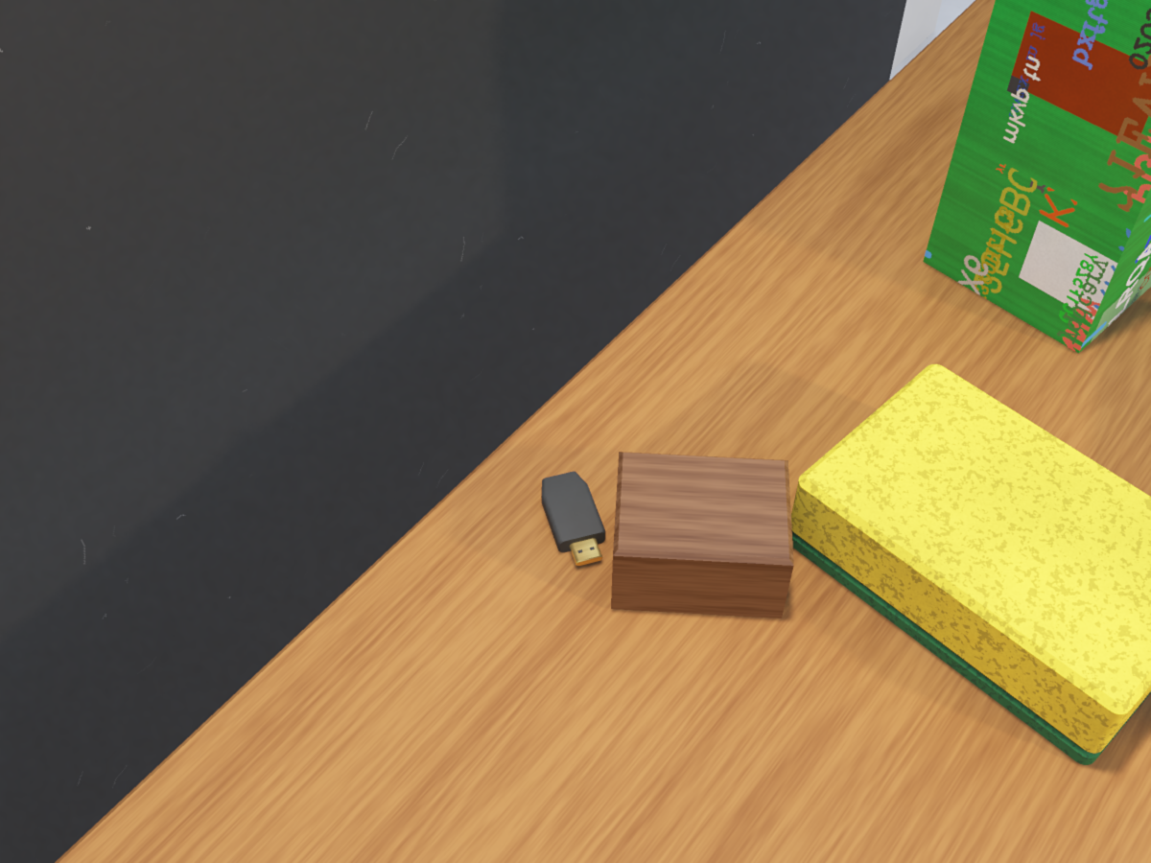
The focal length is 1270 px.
### How much further from the camera does pixel (958, 76) appear to be than the plug at pixel (573, 517) in cm?
Pixel (958, 76) is farther by 15.7 centimeters.

### How far away does the block at pixel (702, 535) sit from the point where this was shot in cm?
About 34.6 centimeters.

### Would the sponge at pixel (992, 554) be farther from the viewpoint than pixel (966, 128)? Return a boolean.
False

### So how far away from us is pixel (762, 499) in this picture in cm?
About 35.5 centimeters from the camera.

### Determine whether pixel (190, 501) or pixel (556, 788) is closer to the camera.
The nearer one is pixel (556, 788).

### Which is further off, pixel (915, 489) or pixel (790, 135)?
Pixel (790, 135) is further away.

### I want to know how far the plug at pixel (573, 517) is from the sponge at pixel (992, 554). Answer in cm.
Roughly 11.9 centimeters in a straight line.

### Not the pixel distance, the real one: how far is the block at pixel (702, 535) from pixel (915, 489) in cm?
Best guess: 6.2 centimeters.

